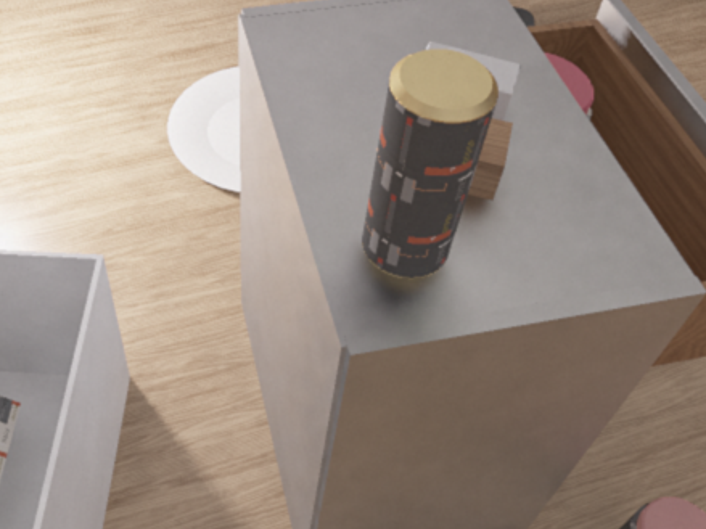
Give me the range from the camera to the spot at <169, 330>. (Unit: cm) 91.8 centimeters.
Find the distance between the spot at <629, 58> and the camera. (Unit: cm) 69.2 centimeters.
Quick check: how far is the spot at <327, 307> from the spot at <169, 330> in cm? 48.8 centimeters.
distance from camera to the spot at <18, 209> in cm? 99.9 centimeters.
Any idea how far the spot at <611, 192> is from the spot at <602, 449> in cm? 43.0 centimeters.
Judging from the image, how far is the spot at <18, 209> from the spot at <361, 193> in cm? 64.4 centimeters.
